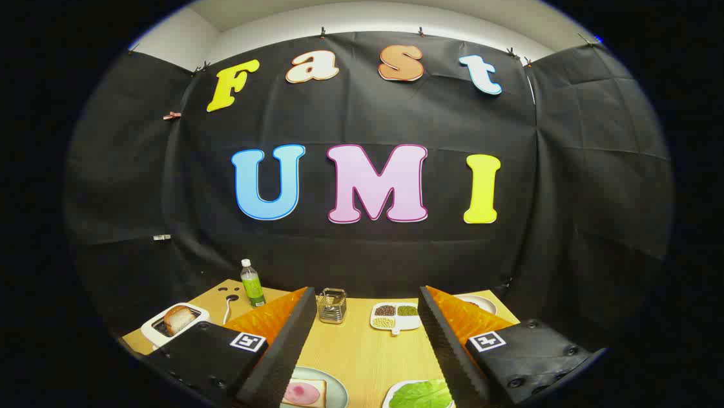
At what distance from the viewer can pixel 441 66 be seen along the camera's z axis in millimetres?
706

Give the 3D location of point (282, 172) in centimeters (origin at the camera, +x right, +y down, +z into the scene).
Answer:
(-30.4, -13.9, 76.4)

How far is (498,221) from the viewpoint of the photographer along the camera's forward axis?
2.467 ft

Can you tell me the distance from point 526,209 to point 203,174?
4.905 feet

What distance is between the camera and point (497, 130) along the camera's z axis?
72.2 cm

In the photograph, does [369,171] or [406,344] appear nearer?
[406,344]

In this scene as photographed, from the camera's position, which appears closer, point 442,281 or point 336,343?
point 336,343

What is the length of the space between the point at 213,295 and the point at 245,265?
32.1 cm

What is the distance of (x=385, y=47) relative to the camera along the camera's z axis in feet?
2.31

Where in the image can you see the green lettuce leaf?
(419, 397)

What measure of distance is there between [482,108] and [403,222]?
0.66 meters

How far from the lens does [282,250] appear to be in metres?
0.79

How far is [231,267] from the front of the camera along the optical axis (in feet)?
2.69

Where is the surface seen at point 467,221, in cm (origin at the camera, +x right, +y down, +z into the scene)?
(41.0, 7.8, 75.4)

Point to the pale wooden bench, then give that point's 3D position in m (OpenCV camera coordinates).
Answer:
(360, 353), at (-0.011, 0.442, 0.417)

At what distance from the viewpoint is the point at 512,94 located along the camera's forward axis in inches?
27.66

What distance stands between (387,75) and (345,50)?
25.5 cm

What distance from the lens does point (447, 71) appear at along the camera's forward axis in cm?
70.8
